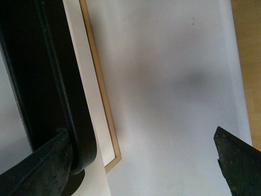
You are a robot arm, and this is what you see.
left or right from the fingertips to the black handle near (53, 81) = left
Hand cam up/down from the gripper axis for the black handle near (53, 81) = up
